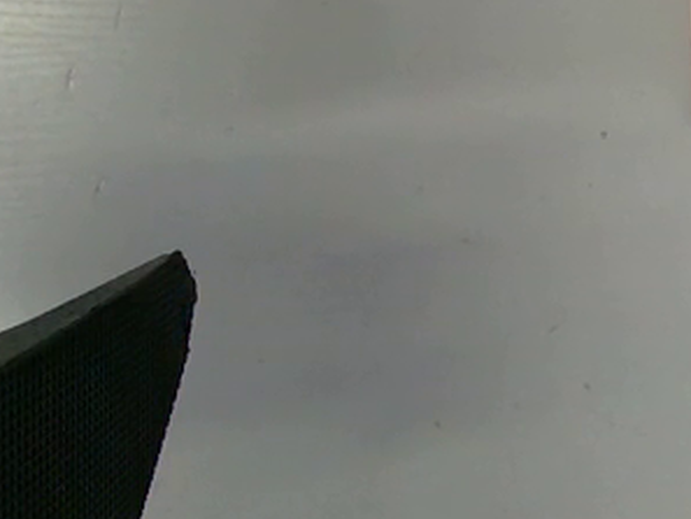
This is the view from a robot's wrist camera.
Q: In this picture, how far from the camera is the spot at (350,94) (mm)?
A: Somewhere near 353 mm.
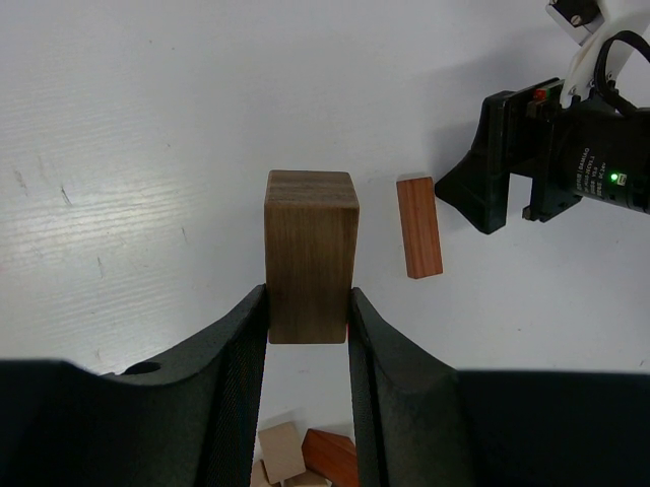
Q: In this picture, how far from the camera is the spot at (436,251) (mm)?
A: Somewhere near 360 mm.
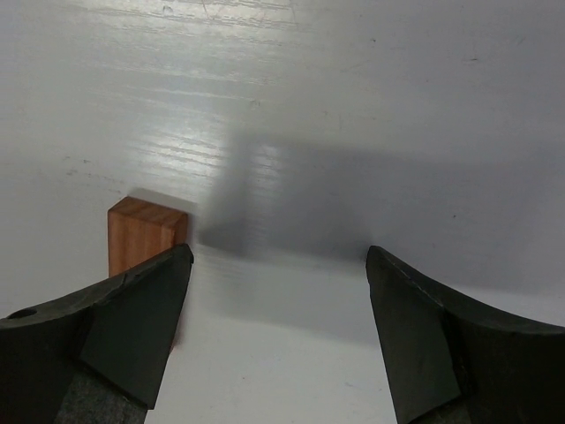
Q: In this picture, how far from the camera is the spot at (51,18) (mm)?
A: Somewhere near 124 mm.
